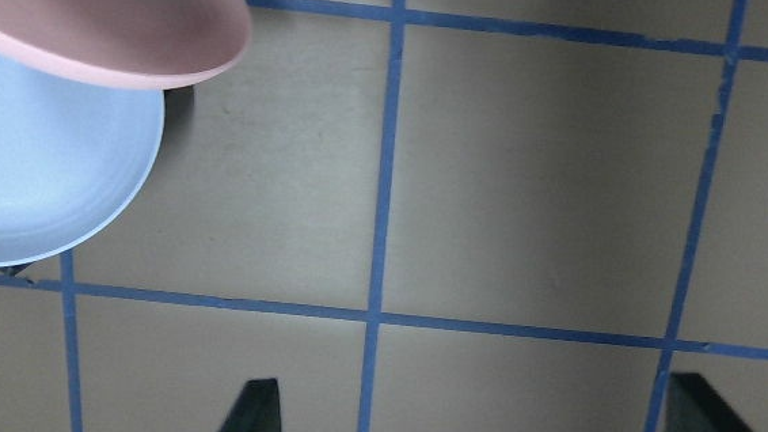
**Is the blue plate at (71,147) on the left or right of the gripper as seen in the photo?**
Left.

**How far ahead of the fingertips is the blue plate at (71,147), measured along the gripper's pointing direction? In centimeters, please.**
28.1 cm.

